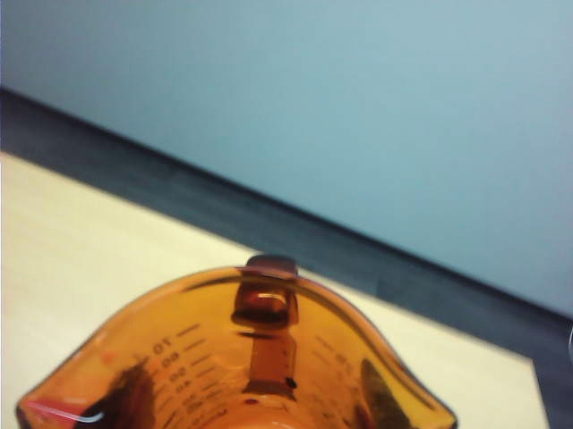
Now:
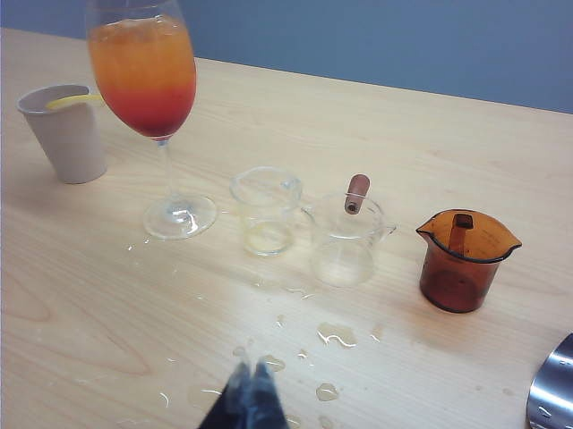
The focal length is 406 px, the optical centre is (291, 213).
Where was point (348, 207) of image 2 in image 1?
out of view
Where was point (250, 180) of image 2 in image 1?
out of view
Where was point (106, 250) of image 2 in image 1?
out of view
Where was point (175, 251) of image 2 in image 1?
out of view
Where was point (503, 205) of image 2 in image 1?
out of view
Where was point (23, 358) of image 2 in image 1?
out of view
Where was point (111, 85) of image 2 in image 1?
out of view
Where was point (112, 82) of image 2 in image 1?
out of view
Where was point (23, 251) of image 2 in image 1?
out of view
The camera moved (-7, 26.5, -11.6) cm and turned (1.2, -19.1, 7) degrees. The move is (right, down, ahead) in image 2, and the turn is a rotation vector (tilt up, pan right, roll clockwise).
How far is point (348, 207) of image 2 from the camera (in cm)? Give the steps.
In image 1: out of view, so can't triangulate
Depth: about 36.5 cm
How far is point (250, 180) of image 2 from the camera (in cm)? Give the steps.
In image 1: out of view, so can't triangulate
Depth: about 46.8 cm
